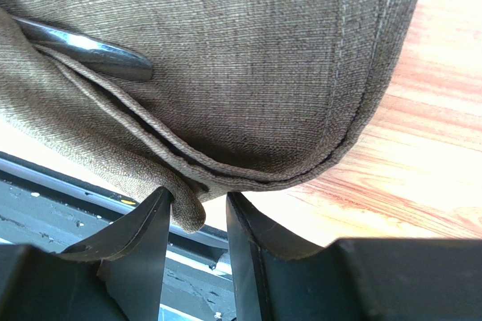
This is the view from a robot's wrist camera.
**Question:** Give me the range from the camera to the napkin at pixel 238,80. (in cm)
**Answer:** Its depth is about 11.2cm.

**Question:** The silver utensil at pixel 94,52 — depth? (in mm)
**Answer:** About 121mm from the camera.

